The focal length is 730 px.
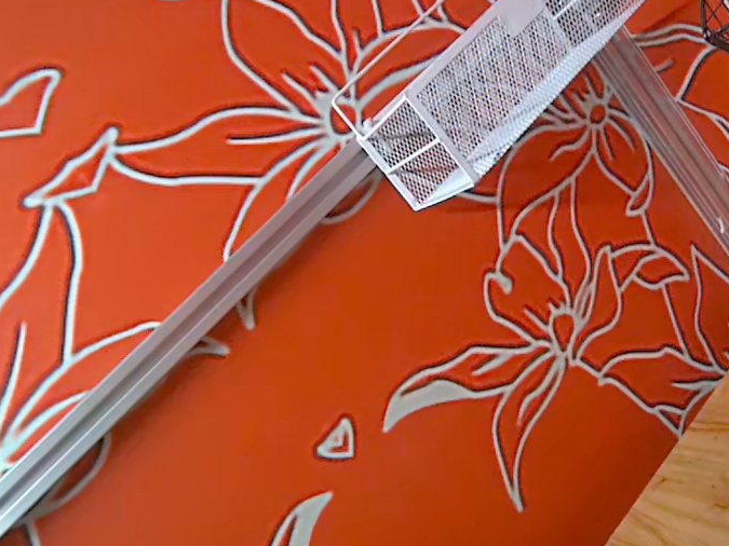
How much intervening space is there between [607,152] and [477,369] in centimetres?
27.5

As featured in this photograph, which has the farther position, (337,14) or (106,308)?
(337,14)

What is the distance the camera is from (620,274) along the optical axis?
77.6 centimetres

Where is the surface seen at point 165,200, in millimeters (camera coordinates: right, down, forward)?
(-162, -56, 664)

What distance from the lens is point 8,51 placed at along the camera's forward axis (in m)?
0.646

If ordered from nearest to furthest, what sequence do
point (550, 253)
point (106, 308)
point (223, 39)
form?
point (106, 308)
point (223, 39)
point (550, 253)

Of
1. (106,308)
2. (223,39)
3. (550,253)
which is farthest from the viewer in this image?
(550,253)

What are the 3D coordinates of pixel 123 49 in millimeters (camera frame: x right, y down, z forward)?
(-194, -174, 668)

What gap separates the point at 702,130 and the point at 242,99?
19.36 inches

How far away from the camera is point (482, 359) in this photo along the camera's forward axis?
2.374 feet

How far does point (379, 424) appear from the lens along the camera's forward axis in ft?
2.265

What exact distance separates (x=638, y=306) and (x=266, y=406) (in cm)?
41.7

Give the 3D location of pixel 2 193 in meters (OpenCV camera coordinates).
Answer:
(-0.276, -0.055, 0.634)

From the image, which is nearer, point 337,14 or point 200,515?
point 200,515

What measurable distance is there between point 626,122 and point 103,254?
549 millimetres

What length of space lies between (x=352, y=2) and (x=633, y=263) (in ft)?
1.281

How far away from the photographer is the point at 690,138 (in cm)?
78.2

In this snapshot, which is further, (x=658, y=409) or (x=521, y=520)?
(x=658, y=409)

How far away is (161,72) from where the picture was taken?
67.3cm

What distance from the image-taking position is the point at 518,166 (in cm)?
75.4

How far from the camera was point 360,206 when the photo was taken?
70.6 cm

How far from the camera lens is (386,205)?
2.336ft

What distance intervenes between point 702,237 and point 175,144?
1.890 feet
